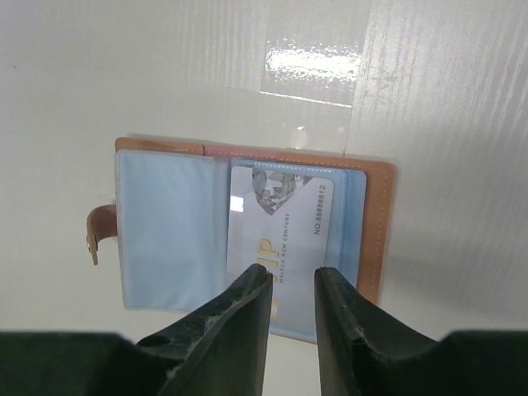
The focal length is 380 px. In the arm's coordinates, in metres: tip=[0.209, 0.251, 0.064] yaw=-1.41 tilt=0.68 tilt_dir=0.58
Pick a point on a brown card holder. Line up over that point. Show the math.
Brown card holder: pixel (380, 172)
Spot straight below the gripper: (322, 242)
Error right in the picture ≈ 0.026 m
Error up in the picture ≈ 0.036 m
Picture right, in the arm's axes = (cos(yaw), sin(yaw)) = (cos(-1.41), sin(-1.41)) = (0.160, -0.987)
Picture up, in the arm's axes = (-sin(yaw), cos(yaw)) = (0.987, 0.160)
Move = error right × picture right + error up × picture up = 0.026 × (0.160, -0.987) + 0.036 × (0.987, 0.160) = (0.040, -0.020) m
Goal = tip + move = (0.209, 0.251) + (0.040, -0.020) = (0.249, 0.231) m
Distance to move = √(0.040² + (-0.020)²) = 0.045 m
Lined up already (within 0.02 m)? 0.045 ≥ 0.02, so no
